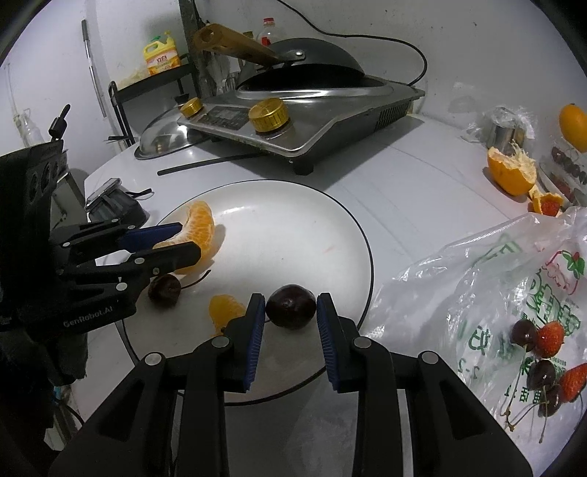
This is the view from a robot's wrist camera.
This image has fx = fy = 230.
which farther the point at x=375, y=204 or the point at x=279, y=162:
The point at x=279, y=162
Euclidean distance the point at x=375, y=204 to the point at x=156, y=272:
20.8 cm
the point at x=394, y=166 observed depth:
27.1 cm
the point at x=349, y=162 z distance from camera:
28.1 cm
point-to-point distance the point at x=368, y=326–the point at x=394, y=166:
22.6 cm
